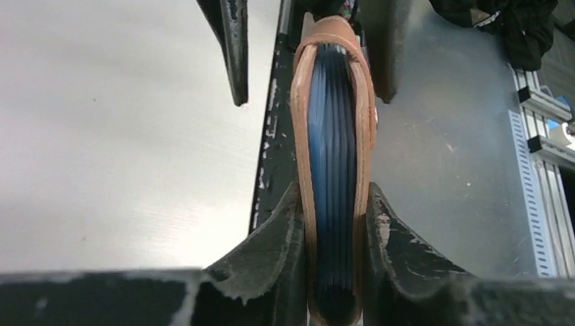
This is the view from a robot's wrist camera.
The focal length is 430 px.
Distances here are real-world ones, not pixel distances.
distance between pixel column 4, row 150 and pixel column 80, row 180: 6.2 centimetres
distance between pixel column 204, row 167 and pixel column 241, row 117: 7.7 centimetres
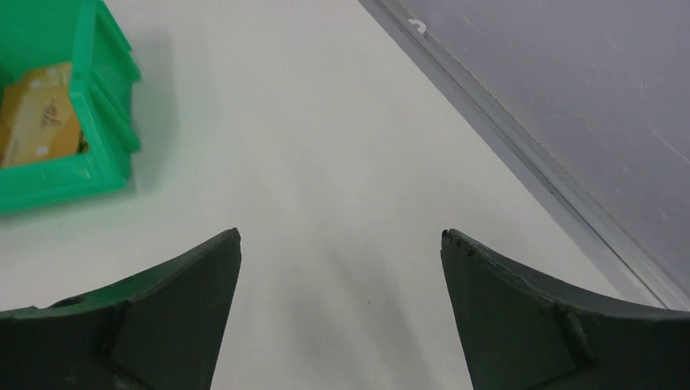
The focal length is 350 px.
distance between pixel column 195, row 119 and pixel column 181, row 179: 6.5 centimetres
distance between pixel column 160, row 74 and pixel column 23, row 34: 10.6 centimetres
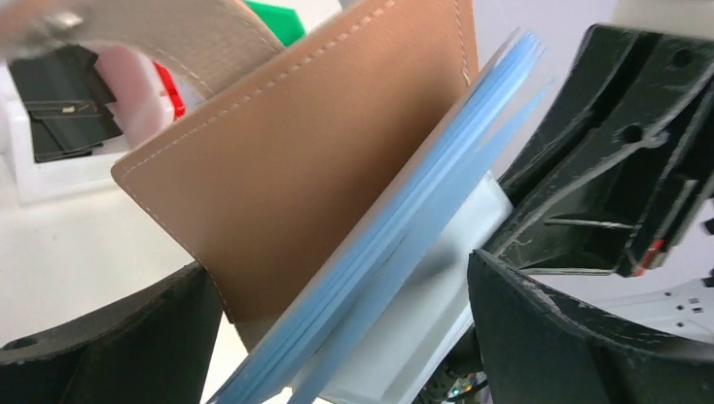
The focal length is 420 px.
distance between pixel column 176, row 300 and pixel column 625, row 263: 18.4 centimetres
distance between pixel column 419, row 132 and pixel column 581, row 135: 9.6 centimetres
